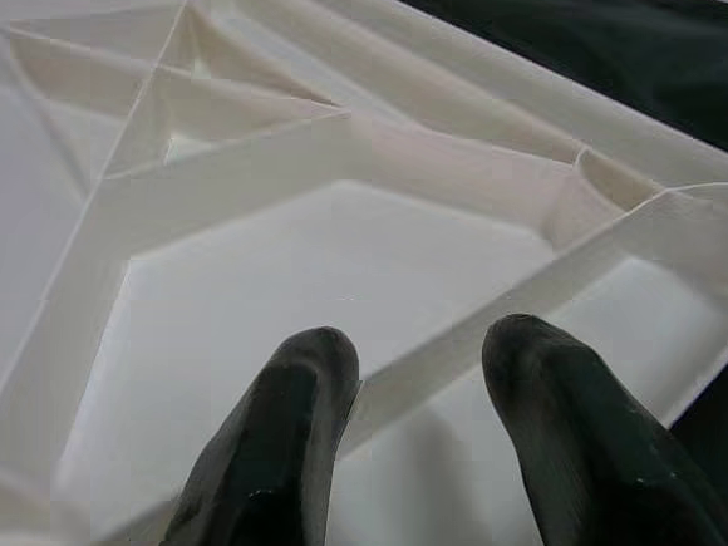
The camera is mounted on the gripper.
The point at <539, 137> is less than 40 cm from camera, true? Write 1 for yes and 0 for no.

1

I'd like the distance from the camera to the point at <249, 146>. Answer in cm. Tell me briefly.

Close to 19.1 cm.

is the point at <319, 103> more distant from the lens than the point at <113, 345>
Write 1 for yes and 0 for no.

1

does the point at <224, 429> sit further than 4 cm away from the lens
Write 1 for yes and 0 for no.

1

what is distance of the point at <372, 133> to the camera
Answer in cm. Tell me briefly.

21.5 cm or so.

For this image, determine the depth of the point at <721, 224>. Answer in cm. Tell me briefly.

19.0 cm.

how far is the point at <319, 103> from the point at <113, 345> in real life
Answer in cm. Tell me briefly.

Just about 13.0 cm.

